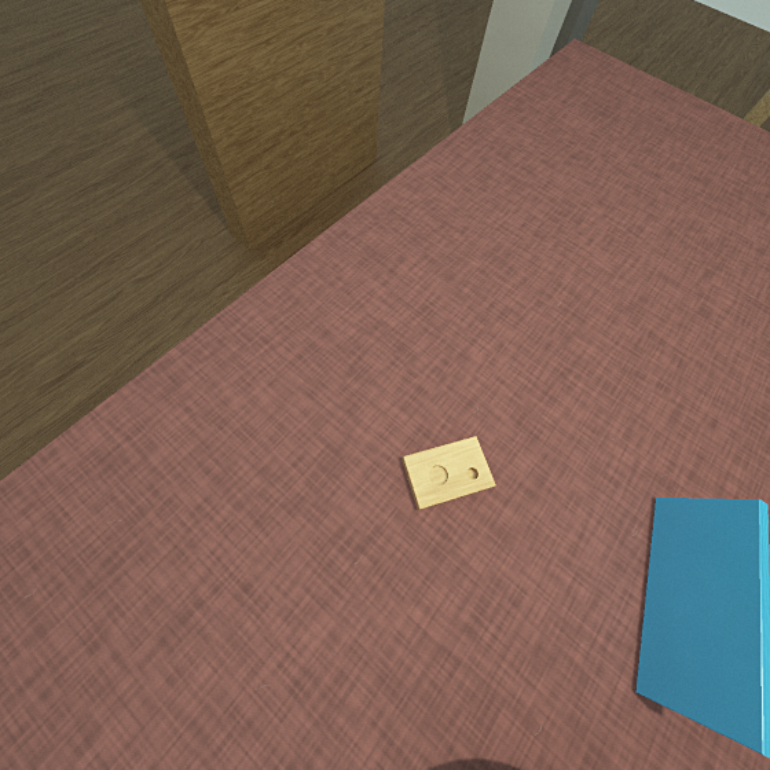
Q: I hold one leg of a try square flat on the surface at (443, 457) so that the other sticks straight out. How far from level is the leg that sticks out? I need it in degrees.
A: around 90°
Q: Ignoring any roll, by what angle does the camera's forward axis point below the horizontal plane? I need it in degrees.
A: around 66°
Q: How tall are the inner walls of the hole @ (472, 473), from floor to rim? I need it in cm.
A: around 0.8 cm
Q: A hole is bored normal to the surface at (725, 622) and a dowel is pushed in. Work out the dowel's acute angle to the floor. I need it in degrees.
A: around 20°
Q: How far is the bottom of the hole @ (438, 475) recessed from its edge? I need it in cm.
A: around 0.4 cm
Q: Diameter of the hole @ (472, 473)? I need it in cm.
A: around 1.0 cm
